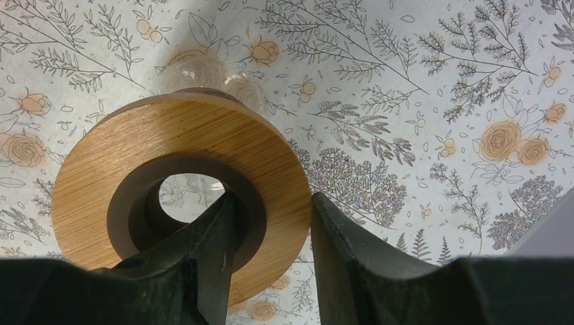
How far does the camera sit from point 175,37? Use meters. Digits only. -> 0.241
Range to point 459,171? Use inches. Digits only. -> 13.0
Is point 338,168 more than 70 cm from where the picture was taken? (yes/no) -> no
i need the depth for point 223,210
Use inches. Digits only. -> 4.5
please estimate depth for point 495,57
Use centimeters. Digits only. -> 28.9
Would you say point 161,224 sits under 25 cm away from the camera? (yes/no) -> yes
